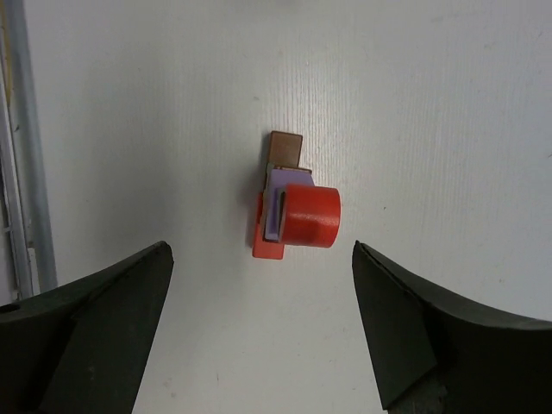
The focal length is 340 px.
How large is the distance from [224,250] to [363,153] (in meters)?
0.175

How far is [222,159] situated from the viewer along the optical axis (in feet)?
1.096

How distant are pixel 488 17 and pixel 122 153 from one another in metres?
0.388

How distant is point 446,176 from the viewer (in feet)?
1.185

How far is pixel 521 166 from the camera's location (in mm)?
368

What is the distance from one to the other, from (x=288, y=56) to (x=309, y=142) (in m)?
0.084

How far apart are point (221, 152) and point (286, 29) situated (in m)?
0.132

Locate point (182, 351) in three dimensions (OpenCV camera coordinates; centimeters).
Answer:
(-10.2, 15.1, 36.5)

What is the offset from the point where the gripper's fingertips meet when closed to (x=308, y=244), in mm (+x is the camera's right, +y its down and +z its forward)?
(25, 3, 51)

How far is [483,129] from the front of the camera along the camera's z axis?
356mm

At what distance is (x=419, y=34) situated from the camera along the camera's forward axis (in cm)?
33.2

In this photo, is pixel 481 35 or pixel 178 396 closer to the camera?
pixel 481 35

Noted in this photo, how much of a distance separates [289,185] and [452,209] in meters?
0.252

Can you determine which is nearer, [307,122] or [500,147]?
[307,122]

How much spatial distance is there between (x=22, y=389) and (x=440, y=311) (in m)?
0.087

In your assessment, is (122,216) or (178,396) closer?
(122,216)

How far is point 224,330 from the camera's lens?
0.366 meters

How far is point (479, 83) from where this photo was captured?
34.7 centimetres

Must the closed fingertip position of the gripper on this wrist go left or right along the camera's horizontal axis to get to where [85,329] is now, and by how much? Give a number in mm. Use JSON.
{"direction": "left", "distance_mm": 40}

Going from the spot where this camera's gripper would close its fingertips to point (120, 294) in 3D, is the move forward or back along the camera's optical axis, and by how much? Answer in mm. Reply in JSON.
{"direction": "back", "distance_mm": 50}

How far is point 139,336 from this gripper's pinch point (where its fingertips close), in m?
0.059

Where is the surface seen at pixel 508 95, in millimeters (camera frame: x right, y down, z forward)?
(245, -123, 352)

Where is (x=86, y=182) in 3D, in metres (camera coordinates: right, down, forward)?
(-0.184, -0.029, 0.325)

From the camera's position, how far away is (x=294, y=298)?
0.368m

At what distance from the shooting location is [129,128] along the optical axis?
12.61 inches
